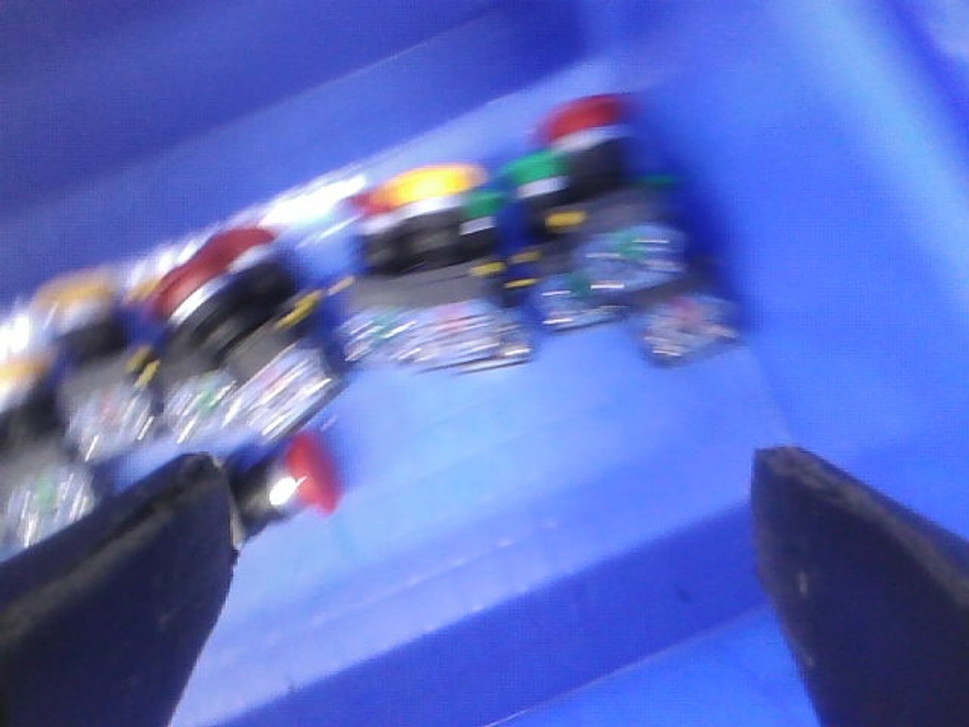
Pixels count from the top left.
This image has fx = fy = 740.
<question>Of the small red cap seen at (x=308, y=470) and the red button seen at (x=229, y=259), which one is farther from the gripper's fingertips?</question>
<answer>red button</answer>
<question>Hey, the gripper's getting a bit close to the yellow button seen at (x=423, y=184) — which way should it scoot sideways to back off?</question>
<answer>right</answer>
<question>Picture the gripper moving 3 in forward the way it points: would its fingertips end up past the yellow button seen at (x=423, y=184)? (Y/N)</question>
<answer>N</answer>
